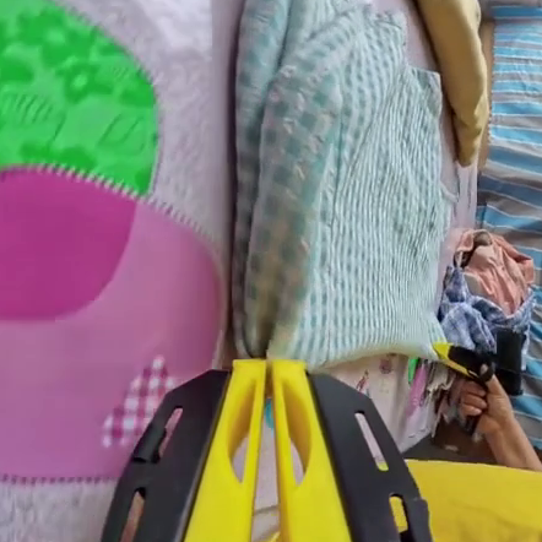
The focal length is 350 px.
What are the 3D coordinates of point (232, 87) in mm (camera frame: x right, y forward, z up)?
(-20, 182, 102)

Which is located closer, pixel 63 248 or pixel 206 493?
pixel 206 493

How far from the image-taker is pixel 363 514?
6.0cm

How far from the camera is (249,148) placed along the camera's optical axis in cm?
18.2

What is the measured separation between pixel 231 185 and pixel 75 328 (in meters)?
0.108

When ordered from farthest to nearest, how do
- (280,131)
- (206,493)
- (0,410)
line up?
(280,131) → (0,410) → (206,493)

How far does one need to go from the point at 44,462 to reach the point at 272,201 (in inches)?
6.17

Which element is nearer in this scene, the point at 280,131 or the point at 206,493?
the point at 206,493

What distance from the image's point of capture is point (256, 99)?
17.7 centimetres

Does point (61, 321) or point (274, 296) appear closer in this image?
point (61, 321)

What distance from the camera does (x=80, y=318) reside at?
0.123 meters

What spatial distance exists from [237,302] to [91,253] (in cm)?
8.6

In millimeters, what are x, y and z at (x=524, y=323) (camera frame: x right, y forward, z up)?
(798, 920, -112)

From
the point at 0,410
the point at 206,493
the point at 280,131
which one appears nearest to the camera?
the point at 206,493

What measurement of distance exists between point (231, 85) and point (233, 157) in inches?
1.62

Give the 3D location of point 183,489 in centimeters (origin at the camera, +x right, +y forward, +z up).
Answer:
(-2.0, 6.5, -4.8)

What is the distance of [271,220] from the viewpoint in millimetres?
173

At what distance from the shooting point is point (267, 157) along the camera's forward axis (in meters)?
0.173

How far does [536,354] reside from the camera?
119.6 cm

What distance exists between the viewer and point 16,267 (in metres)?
0.103

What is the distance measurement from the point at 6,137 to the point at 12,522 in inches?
5.86

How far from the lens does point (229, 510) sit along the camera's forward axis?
61mm
